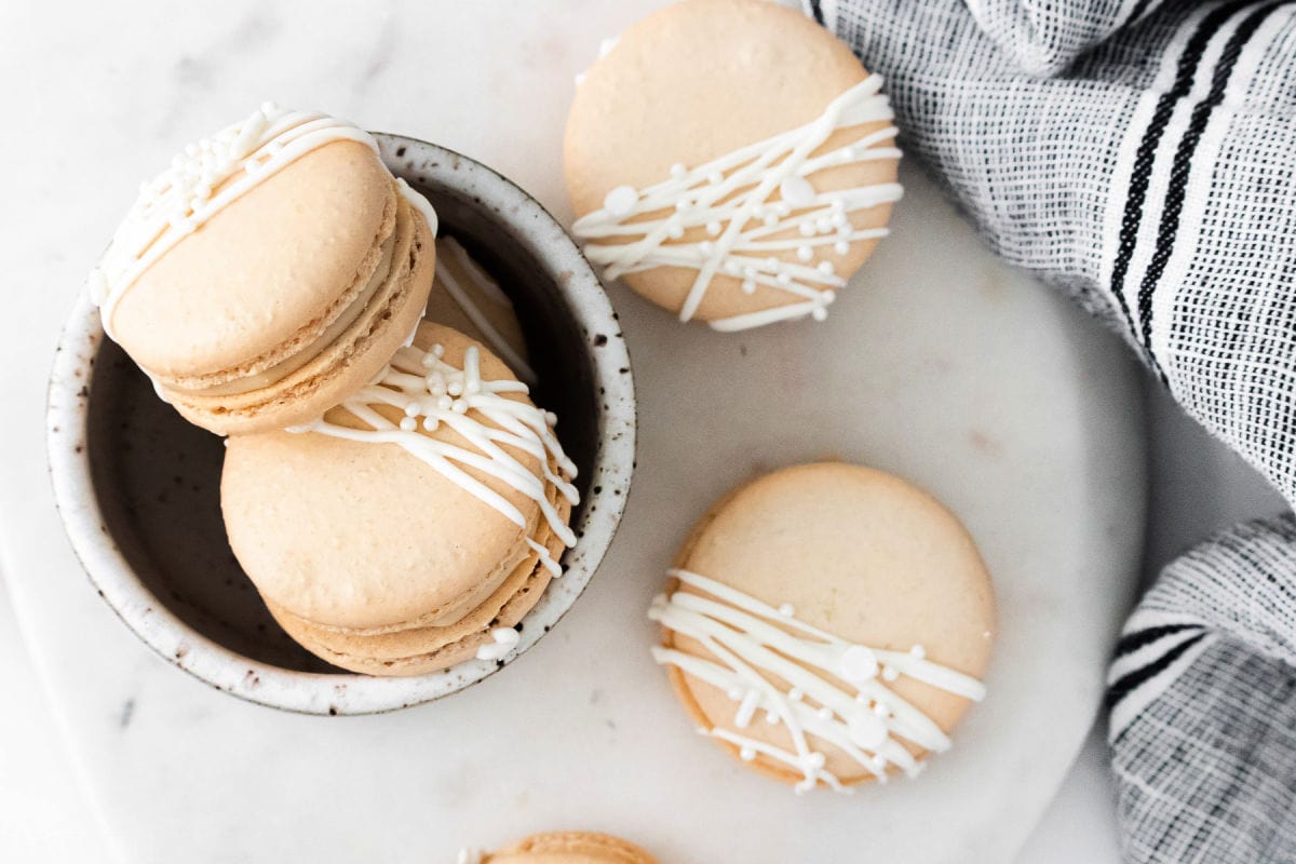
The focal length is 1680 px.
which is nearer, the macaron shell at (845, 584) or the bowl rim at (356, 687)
bowl rim
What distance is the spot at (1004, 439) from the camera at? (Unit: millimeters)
271
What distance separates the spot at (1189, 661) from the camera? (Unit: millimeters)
272
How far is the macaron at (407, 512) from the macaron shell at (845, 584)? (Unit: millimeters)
77
